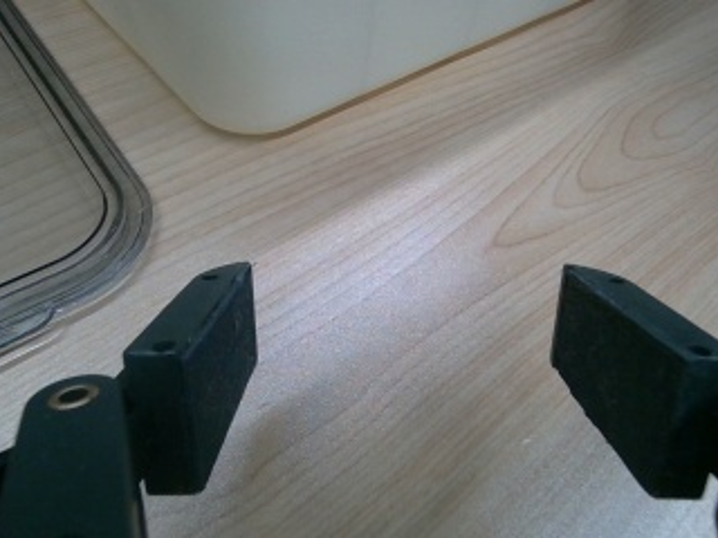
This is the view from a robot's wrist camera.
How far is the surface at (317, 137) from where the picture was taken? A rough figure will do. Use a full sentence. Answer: Relative to the camera, the surface at (317, 137) sits at a depth of 0.17 m.
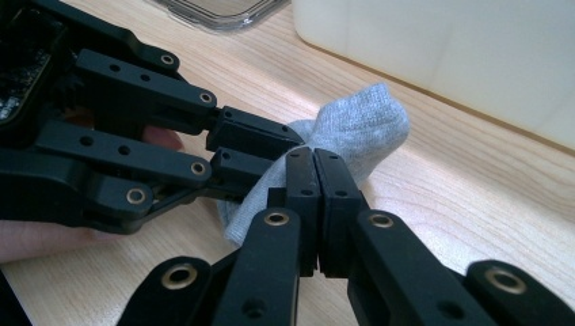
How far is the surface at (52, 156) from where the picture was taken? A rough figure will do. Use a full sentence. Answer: Relative to the camera, the surface at (52, 156) sits at a depth of 0.08 m.
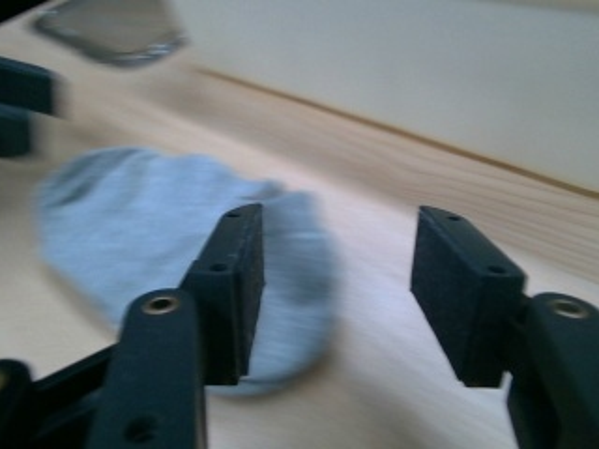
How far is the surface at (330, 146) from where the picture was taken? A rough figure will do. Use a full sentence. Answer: Relative to the camera, the surface at (330, 146) sits at a depth of 0.20 m.
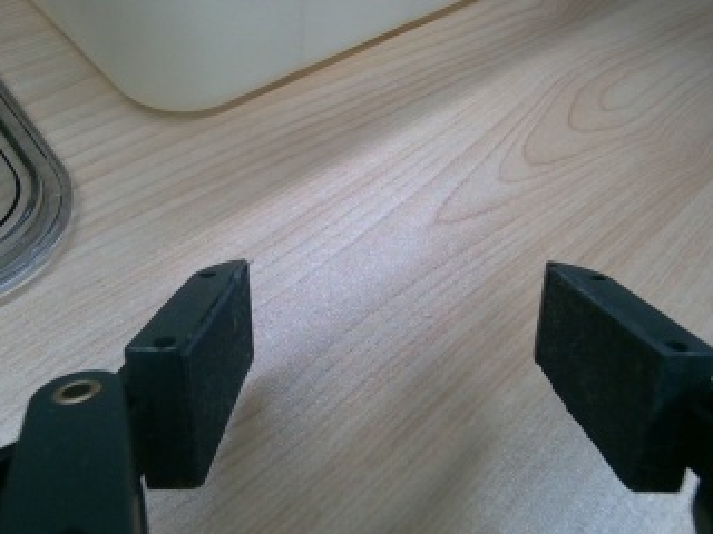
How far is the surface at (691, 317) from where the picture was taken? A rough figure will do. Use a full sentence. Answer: Relative to the camera, the surface at (691, 317) sits at a depth of 0.14 m.
